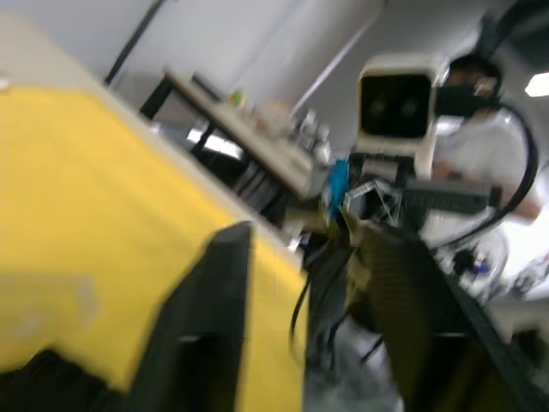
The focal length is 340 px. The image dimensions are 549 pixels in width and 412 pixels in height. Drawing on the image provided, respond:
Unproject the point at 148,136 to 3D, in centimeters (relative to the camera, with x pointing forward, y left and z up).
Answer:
(62.5, 22.9, 12.4)

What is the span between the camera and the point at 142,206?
0.42 meters

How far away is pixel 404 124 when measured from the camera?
19.4 centimetres

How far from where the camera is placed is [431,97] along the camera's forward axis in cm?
18.1

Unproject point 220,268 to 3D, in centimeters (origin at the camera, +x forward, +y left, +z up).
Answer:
(7.2, 1.1, -1.4)

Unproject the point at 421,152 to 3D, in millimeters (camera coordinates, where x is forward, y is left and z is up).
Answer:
(192, -85, 29)

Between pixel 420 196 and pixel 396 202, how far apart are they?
1.8 cm

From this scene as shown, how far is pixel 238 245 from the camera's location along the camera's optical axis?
0.265 feet

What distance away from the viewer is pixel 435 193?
0.20 meters

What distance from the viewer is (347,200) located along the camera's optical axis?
0.18 metres

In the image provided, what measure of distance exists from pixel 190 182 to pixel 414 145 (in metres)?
0.46

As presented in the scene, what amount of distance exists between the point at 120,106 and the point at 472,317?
0.69 meters

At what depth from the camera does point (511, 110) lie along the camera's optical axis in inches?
7.34

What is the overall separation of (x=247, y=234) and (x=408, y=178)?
13.4cm

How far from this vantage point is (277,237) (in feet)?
2.27

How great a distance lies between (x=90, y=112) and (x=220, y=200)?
258 mm

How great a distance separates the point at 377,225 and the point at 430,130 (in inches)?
4.67

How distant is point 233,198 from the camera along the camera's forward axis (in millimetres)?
686
